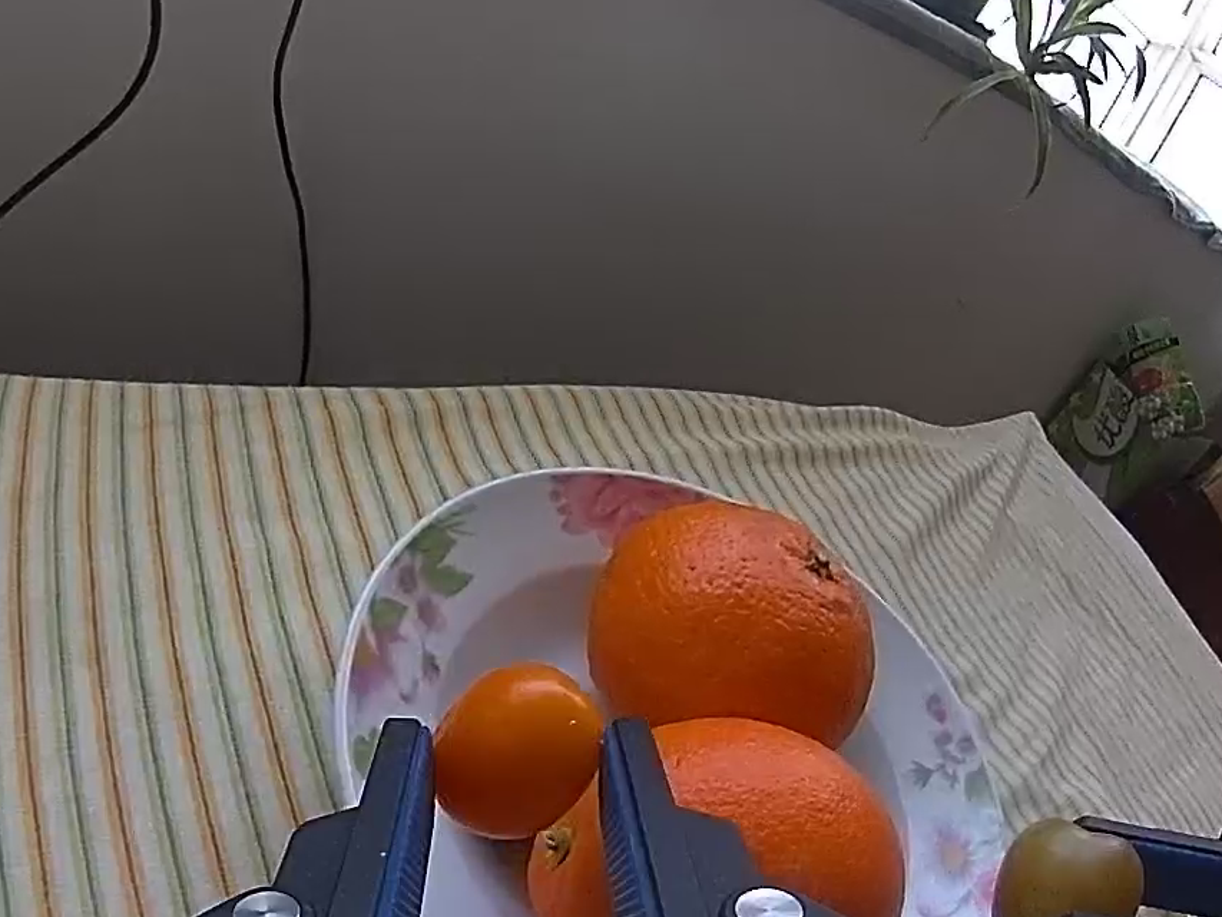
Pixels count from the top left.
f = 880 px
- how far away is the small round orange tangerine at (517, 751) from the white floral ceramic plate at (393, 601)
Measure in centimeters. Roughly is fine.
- 8 centimeters
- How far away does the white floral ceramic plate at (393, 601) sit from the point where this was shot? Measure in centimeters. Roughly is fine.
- 19 centimeters
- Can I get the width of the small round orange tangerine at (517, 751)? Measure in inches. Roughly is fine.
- 1 inch
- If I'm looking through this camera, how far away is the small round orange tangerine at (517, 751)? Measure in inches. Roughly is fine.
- 4 inches
